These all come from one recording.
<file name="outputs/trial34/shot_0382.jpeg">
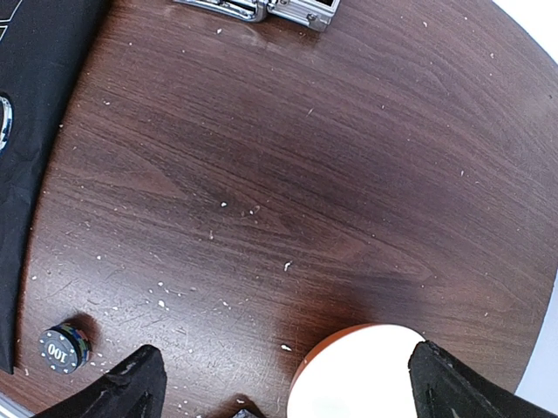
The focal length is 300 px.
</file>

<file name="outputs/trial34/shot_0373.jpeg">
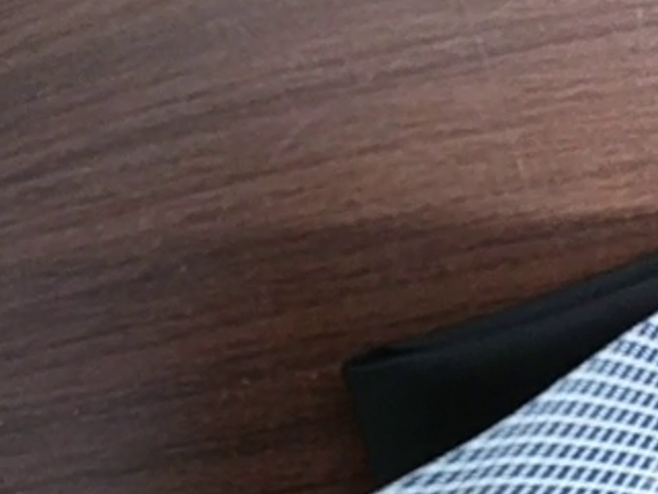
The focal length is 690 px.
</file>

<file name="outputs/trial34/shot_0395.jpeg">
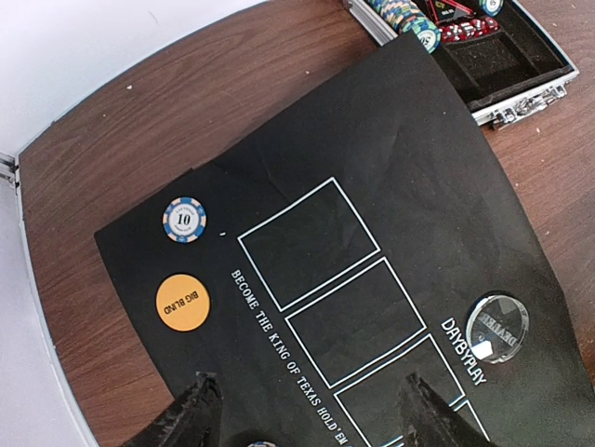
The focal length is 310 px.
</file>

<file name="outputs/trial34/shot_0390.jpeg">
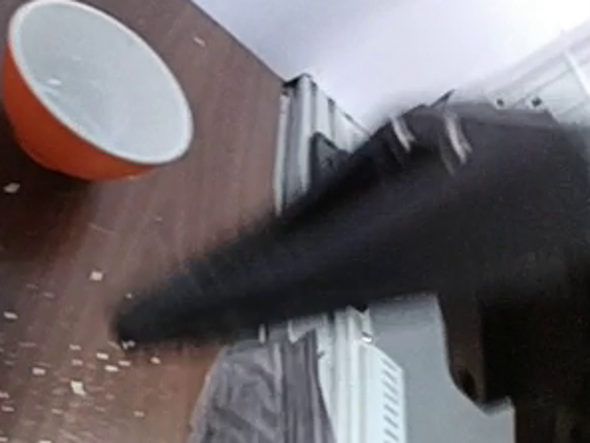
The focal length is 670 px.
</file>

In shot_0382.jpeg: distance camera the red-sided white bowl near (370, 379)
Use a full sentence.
The red-sided white bowl near (370, 379) appears at a camera distance of 17.7 centimeters.
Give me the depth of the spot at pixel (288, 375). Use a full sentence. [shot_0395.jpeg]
Looking through the camera, the spot at pixel (288, 375) is about 24.1 centimeters away.
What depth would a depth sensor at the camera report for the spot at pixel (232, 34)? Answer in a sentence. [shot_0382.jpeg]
The distance from the camera to the spot at pixel (232, 34) comes out to 22.4 centimeters.
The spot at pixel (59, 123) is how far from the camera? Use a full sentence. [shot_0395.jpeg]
The picture puts the spot at pixel (59, 123) at a depth of 29.7 centimeters.
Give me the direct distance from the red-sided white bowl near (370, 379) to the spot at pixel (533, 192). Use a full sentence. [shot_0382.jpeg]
A straight line from the red-sided white bowl near (370, 379) to the spot at pixel (533, 192) would be 31.1 centimeters long.
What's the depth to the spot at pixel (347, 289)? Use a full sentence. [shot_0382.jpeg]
The camera is separated from the spot at pixel (347, 289) by 23.2 centimeters.
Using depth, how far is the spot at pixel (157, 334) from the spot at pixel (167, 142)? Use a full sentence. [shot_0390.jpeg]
The vector from the spot at pixel (157, 334) to the spot at pixel (167, 142) has a length of 27.6 centimeters.
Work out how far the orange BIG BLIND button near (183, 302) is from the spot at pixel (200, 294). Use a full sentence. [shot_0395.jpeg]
The actual distance between the orange BIG BLIND button near (183, 302) and the spot at pixel (200, 294) is close to 1.7 centimeters.
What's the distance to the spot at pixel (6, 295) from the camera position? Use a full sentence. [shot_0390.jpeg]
In camera coordinates, the spot at pixel (6, 295) has a depth of 28.5 centimeters.
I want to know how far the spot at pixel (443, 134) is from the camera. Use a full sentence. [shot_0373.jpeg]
Looking through the camera, the spot at pixel (443, 134) is about 11.3 centimeters away.
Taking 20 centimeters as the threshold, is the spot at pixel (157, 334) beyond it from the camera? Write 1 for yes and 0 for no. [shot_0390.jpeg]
0
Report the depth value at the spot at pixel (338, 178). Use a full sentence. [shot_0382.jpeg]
The distance between the lens and the spot at pixel (338, 178) is 23.4 centimeters.
